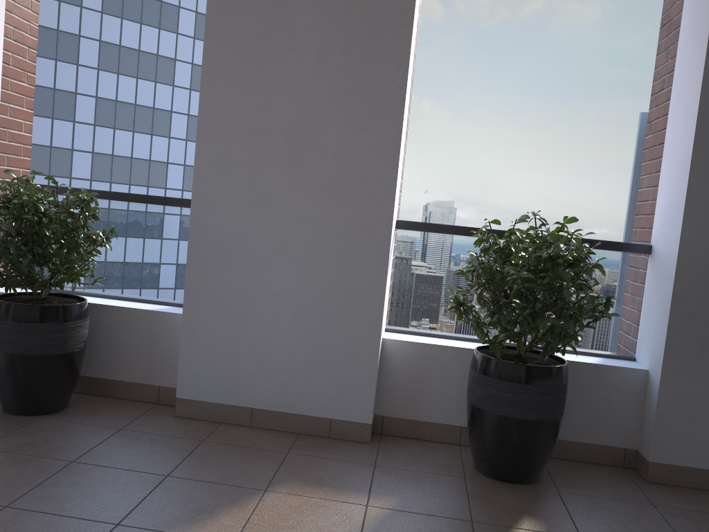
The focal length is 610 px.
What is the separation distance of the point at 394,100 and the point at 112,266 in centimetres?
183

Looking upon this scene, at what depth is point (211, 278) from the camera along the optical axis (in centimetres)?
304

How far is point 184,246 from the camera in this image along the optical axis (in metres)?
3.41

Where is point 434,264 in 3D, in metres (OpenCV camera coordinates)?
(0.42, -0.01, 3.26)

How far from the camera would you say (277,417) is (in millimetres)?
3051

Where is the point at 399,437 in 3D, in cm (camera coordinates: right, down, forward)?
(23, 88, 314)

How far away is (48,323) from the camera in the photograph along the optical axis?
2.85 metres

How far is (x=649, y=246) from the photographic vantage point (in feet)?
10.2

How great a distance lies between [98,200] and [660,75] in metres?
3.13

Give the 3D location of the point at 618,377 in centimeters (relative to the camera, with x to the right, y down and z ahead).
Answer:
(129, 55, 300)

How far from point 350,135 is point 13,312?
1756mm

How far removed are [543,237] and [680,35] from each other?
1383mm

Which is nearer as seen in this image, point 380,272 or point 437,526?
point 437,526

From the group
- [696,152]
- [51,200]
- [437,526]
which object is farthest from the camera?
[51,200]

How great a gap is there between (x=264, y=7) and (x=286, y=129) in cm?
58

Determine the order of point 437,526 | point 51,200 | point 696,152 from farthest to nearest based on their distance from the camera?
point 51,200 → point 696,152 → point 437,526

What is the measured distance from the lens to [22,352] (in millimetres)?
2822

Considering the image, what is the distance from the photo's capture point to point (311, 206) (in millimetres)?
2961

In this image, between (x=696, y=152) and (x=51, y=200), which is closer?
(x=696, y=152)

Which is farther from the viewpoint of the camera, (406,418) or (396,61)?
(406,418)

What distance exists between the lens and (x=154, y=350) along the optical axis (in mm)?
3260

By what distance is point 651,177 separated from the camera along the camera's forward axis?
10.6 feet

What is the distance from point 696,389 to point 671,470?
1.29ft
